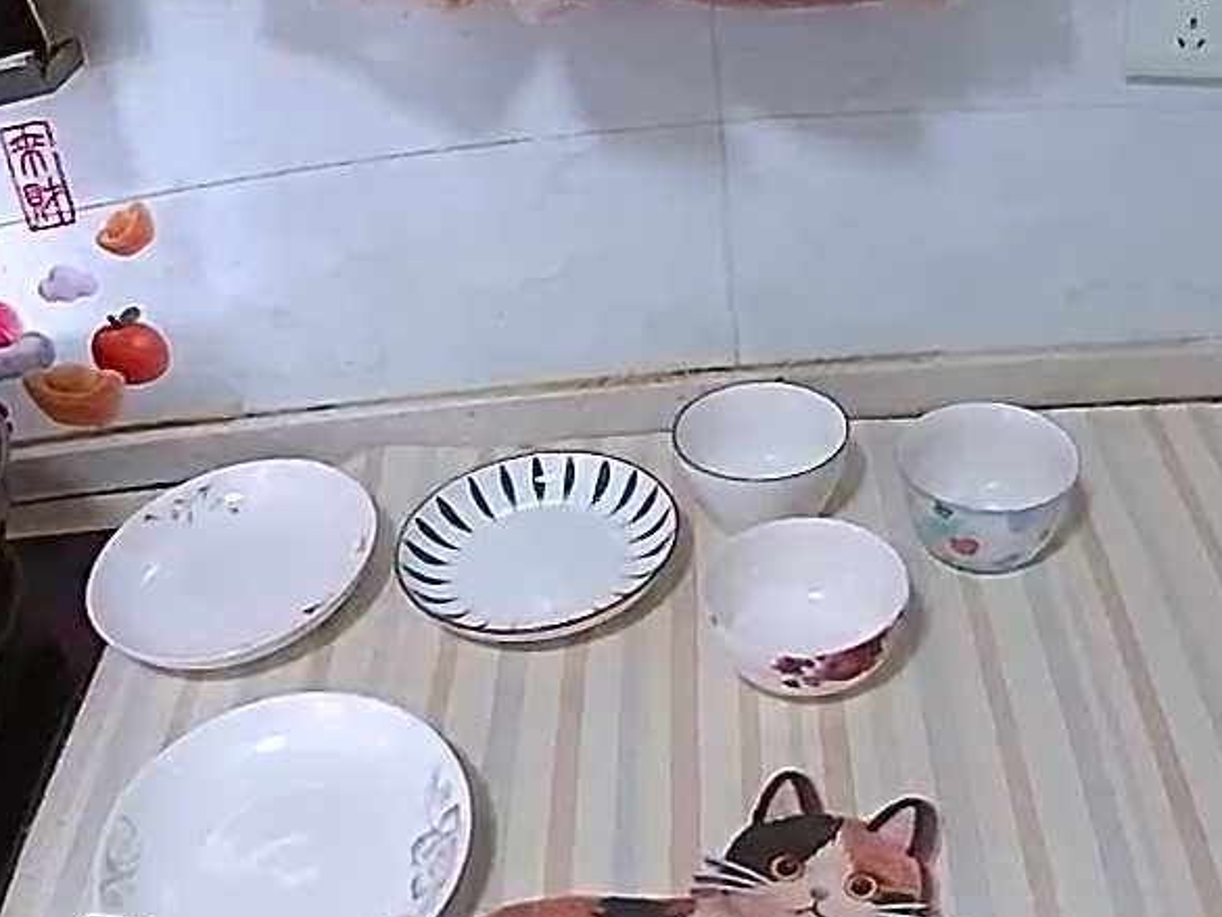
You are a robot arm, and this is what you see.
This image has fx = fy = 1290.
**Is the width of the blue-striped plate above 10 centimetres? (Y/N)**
Y.

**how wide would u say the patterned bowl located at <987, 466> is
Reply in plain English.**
Looks like 10.4 centimetres.

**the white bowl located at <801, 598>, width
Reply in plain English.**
11.0 centimetres, roughly.

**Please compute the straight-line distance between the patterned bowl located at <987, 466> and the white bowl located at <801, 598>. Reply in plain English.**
It's about 18.2 centimetres.

